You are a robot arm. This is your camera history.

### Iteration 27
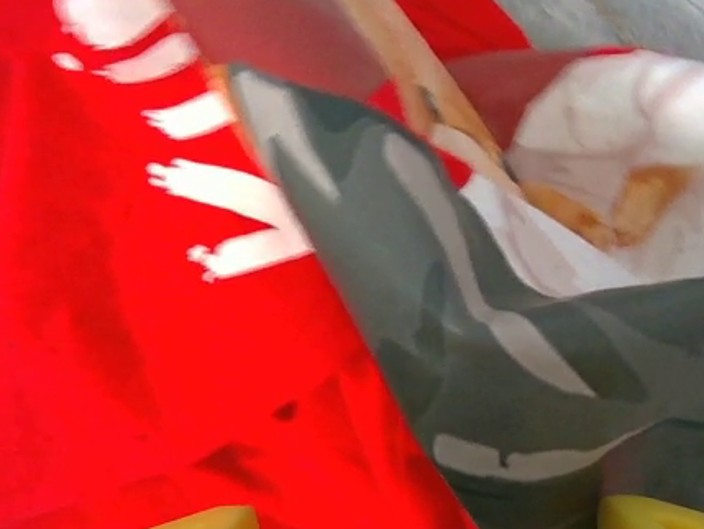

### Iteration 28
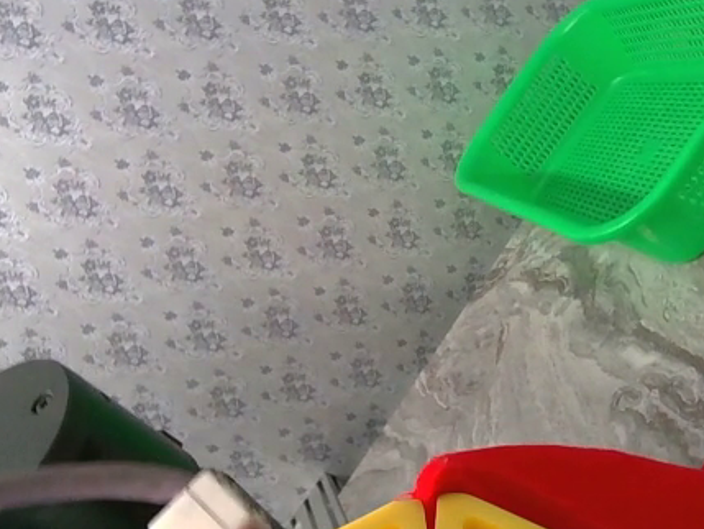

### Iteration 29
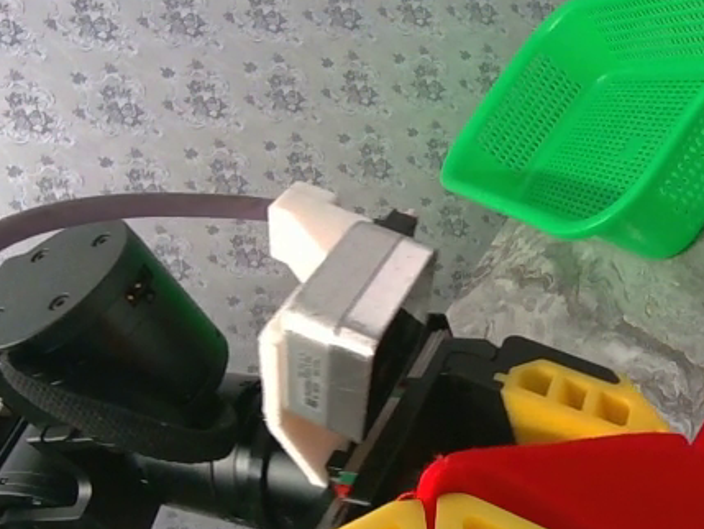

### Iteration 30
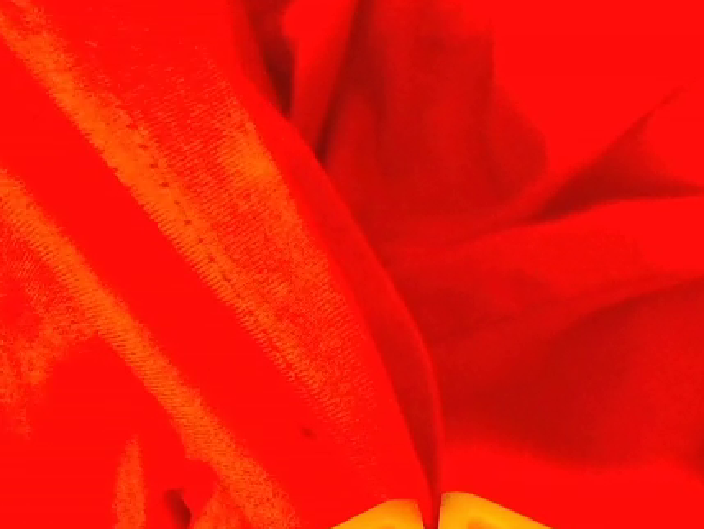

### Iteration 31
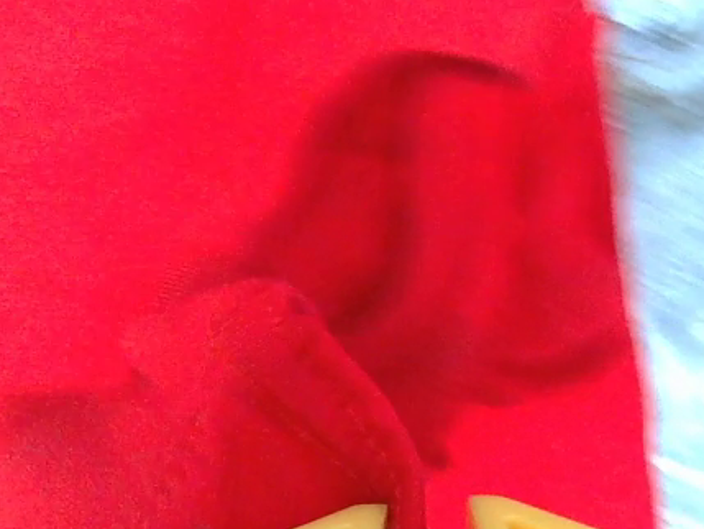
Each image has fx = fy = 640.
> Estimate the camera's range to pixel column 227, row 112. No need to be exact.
6 inches
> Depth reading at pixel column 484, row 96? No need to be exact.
6 inches
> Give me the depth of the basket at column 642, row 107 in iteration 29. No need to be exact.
25 inches
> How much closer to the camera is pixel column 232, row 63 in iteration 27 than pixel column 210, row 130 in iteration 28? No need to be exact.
25 inches
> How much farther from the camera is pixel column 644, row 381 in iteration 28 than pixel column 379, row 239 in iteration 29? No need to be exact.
12 inches
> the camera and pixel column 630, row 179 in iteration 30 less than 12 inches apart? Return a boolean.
true
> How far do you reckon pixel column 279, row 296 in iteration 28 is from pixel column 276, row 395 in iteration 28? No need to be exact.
5 inches
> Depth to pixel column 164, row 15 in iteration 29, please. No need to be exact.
28 inches
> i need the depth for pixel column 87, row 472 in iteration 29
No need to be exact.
10 inches
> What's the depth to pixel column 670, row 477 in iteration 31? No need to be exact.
6 inches
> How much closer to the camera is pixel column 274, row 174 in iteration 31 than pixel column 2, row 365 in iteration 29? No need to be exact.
2 inches
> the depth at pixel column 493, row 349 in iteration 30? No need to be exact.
6 inches
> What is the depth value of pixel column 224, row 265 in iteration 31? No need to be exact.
6 inches
